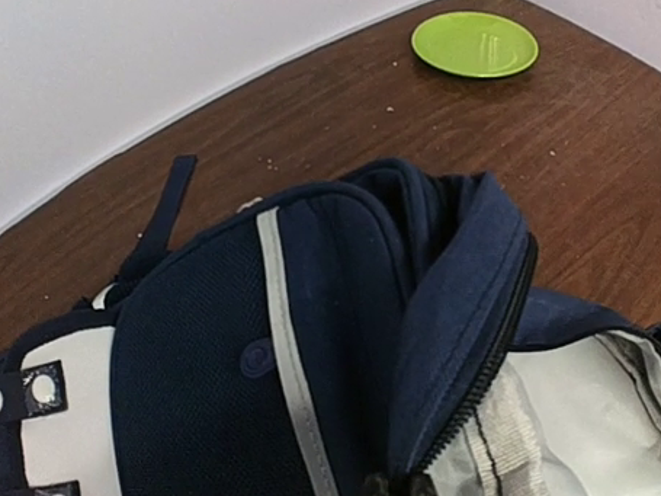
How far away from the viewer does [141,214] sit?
1.507 feet

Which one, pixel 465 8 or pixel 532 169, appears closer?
pixel 532 169

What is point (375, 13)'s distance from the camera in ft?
2.073

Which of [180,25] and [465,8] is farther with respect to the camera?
[465,8]

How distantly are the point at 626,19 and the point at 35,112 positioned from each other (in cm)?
76.8

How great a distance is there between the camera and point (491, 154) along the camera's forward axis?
439mm

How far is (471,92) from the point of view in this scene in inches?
19.60

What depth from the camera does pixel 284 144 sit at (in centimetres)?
48.7

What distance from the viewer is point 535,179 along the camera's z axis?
41.5cm

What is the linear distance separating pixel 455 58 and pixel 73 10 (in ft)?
1.397

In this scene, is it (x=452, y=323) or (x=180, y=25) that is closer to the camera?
(x=452, y=323)

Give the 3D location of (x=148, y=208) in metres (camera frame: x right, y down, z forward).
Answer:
(-0.180, -0.038, 0.462)

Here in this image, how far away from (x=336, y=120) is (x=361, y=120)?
0.086 feet

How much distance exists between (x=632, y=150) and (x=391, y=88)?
26.8 cm

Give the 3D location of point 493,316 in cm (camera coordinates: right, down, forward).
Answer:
(3.6, 1.6, 10.5)

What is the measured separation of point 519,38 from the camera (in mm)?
530

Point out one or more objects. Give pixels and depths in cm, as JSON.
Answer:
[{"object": "round lime-green plate", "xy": [475, 45], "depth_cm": 54.1}]

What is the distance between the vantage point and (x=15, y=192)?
490mm
